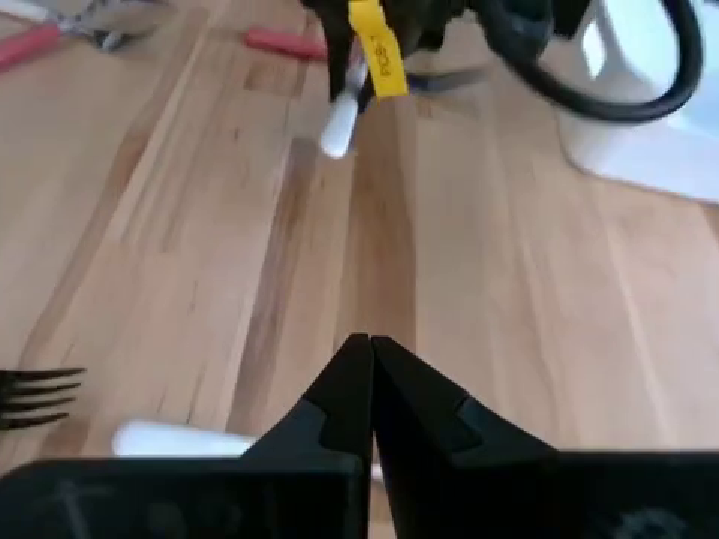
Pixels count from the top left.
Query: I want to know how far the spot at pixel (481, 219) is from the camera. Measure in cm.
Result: 32.4 centimetres
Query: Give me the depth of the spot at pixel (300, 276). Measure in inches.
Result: 10.6 inches
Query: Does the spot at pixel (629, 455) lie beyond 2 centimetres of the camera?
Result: yes
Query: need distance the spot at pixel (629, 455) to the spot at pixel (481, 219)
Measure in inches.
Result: 11.7 inches
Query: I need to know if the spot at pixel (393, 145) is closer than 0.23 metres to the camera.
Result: no
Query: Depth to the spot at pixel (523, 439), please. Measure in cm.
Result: 6.4 centimetres
